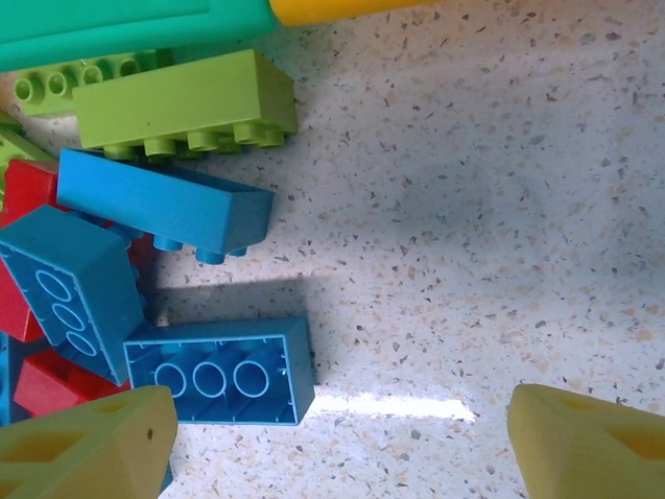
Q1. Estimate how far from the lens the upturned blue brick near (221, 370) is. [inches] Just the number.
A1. 5

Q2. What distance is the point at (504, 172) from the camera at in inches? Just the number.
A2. 5

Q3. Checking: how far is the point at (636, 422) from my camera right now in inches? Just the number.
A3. 3

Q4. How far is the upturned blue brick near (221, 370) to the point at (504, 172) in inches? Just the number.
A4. 4

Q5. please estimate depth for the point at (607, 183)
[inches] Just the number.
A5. 5

